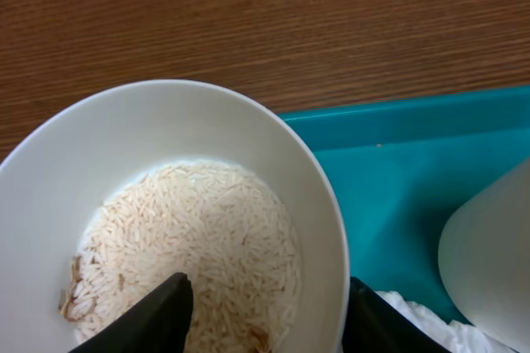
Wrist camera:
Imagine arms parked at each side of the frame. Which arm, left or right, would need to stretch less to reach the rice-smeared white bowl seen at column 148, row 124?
left
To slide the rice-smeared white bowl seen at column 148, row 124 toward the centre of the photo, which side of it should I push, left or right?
left
